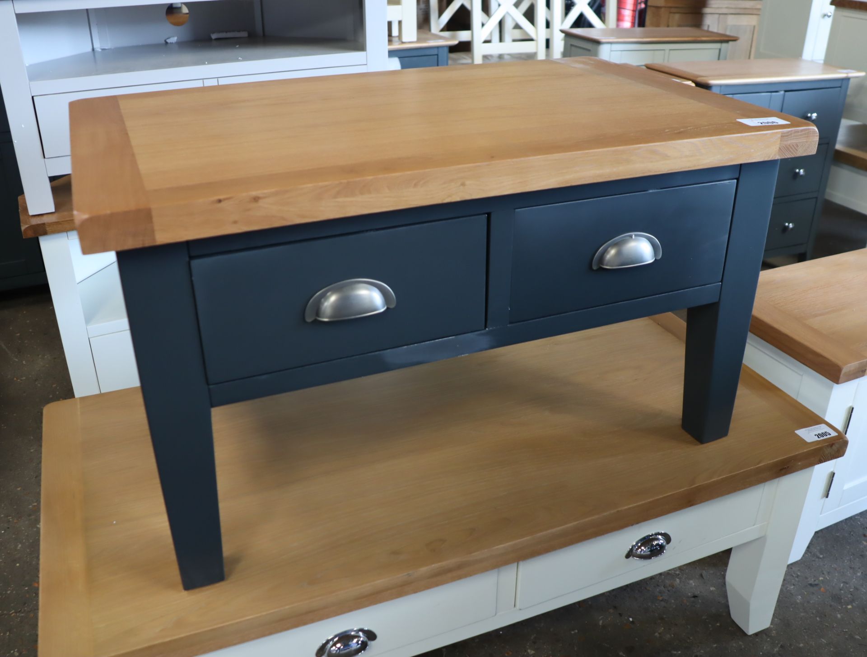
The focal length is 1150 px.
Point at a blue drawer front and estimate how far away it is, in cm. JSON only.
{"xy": [303, 268], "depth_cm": 123.5}
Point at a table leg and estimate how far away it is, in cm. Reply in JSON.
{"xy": [175, 402], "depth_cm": 123.3}
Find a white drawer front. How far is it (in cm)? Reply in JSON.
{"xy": [620, 542], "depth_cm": 152.2}
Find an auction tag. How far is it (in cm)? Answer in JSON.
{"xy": [764, 121], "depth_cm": 140.1}
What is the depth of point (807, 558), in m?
1.945
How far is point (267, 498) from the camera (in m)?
1.483
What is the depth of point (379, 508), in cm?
146.0
